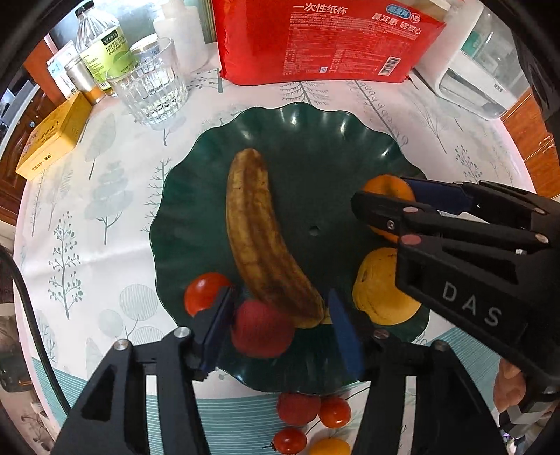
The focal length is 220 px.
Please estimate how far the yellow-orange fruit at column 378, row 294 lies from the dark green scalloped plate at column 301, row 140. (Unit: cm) 14.4
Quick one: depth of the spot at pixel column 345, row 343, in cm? 8.1
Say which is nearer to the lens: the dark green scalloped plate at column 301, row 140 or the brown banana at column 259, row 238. brown banana
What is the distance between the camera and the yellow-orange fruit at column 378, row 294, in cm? 12.0
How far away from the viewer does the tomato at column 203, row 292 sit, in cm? 12.7
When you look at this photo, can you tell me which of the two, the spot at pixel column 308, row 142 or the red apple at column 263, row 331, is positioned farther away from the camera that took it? spot at pixel column 308, row 142
